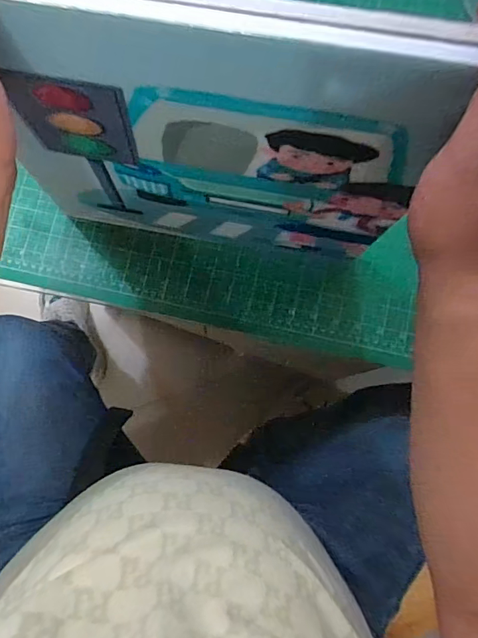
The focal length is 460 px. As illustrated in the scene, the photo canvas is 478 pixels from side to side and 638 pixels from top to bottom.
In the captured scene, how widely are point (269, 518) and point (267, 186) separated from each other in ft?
0.897

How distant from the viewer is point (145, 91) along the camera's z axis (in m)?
0.287

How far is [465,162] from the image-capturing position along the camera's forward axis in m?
0.239

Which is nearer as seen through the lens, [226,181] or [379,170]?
[379,170]

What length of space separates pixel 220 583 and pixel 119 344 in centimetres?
85.8

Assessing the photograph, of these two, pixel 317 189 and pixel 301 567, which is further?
pixel 317 189

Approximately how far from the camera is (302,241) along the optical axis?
49.4 cm

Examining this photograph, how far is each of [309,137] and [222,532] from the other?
11.05 inches

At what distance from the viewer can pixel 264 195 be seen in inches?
16.07

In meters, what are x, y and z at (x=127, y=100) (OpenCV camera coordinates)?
(-0.073, -0.141, 0.296)

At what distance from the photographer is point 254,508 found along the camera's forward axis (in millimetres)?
361

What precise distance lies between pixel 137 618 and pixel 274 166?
31.4 centimetres

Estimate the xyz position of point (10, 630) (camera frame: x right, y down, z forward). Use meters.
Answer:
(-0.120, 0.164, 0.221)

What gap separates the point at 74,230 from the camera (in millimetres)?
542

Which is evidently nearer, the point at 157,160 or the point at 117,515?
the point at 117,515

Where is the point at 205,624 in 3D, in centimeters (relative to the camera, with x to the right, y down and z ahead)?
(-2.0, 18.2, 26.1)

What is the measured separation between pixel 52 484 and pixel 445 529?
40.5 centimetres

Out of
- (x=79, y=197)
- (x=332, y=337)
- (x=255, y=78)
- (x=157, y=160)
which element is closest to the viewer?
(x=255, y=78)

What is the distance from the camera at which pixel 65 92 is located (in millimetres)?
302

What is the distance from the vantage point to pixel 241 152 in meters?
0.340

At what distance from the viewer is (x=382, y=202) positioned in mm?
381

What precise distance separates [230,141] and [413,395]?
21.7 cm

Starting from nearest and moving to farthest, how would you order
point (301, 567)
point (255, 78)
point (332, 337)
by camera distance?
1. point (255, 78)
2. point (301, 567)
3. point (332, 337)
